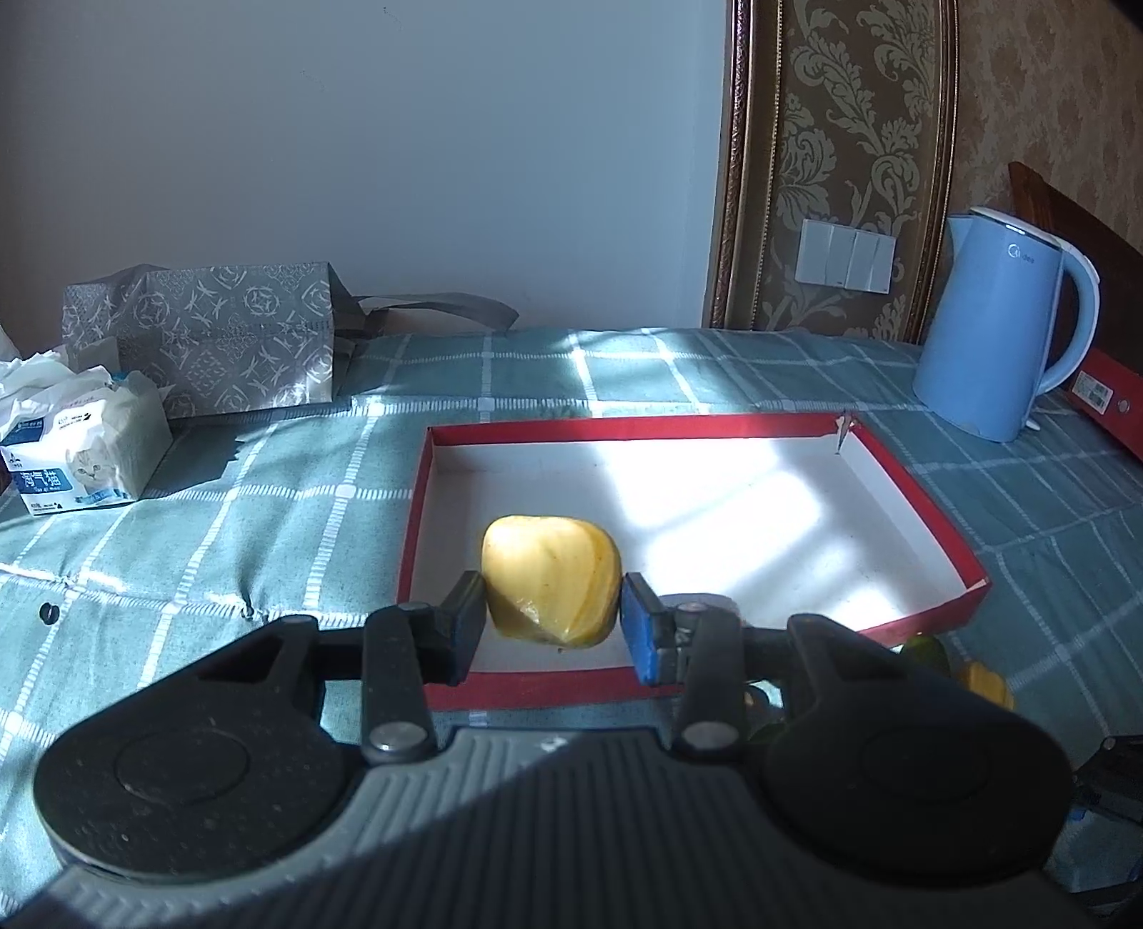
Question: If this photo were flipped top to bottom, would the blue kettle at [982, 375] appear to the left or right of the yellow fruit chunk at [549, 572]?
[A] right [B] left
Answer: A

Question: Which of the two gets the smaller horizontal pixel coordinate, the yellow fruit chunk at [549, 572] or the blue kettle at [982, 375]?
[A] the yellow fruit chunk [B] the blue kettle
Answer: A

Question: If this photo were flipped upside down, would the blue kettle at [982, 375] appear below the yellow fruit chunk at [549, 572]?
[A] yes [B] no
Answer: A

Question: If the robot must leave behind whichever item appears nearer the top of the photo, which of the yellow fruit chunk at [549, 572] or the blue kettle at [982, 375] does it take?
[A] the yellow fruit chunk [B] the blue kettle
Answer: A

